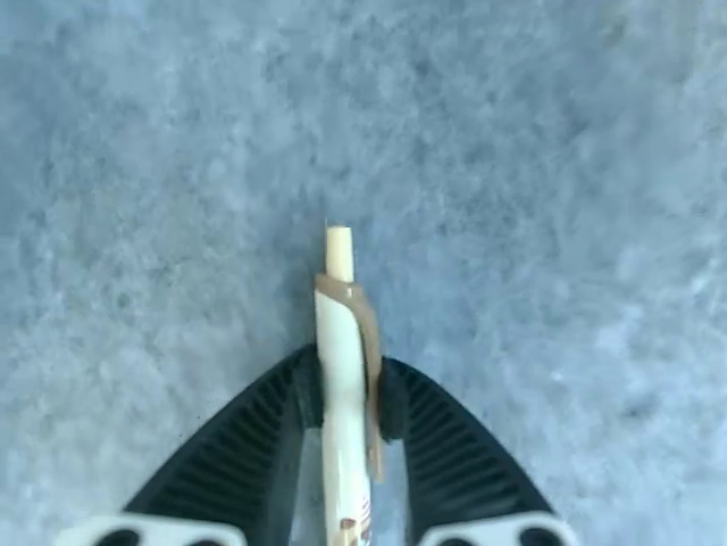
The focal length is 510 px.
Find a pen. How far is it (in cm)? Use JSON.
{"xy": [341, 330], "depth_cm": 10.7}
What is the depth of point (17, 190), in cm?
10.1
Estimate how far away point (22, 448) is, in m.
0.115
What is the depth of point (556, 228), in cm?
10.9
